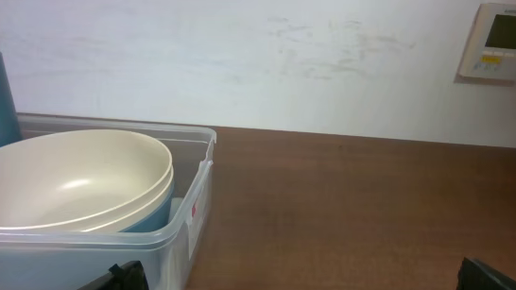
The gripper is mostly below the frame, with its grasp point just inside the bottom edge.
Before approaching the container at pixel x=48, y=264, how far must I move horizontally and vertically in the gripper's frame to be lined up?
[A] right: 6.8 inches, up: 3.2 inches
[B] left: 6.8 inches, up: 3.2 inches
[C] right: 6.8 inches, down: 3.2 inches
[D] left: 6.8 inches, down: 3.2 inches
D

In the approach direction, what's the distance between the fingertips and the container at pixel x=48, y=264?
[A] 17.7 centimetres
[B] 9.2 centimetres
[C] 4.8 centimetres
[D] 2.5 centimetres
B

